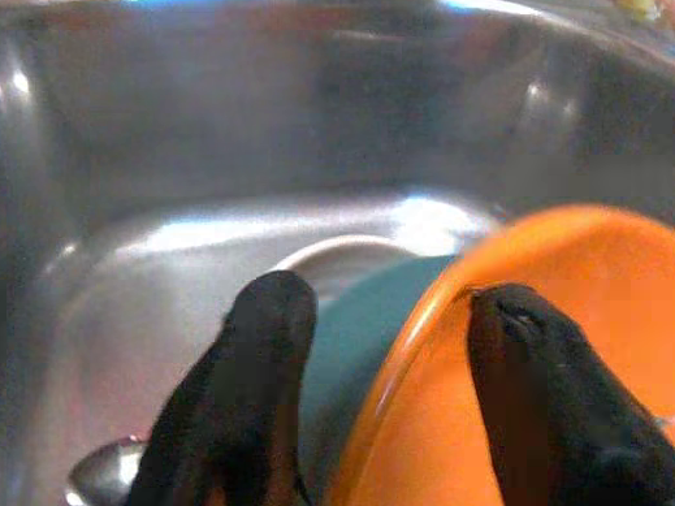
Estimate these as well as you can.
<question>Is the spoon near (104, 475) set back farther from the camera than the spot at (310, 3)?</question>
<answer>No.</answer>
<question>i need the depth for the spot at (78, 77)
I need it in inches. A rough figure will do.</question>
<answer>10 inches.</answer>
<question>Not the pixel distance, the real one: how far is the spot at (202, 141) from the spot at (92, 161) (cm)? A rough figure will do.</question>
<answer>6 centimetres.</answer>
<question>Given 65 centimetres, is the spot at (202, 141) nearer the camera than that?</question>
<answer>Yes.</answer>
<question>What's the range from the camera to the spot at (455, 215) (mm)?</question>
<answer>346 millimetres.</answer>
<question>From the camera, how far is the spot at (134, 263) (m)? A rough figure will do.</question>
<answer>0.29 metres.</answer>
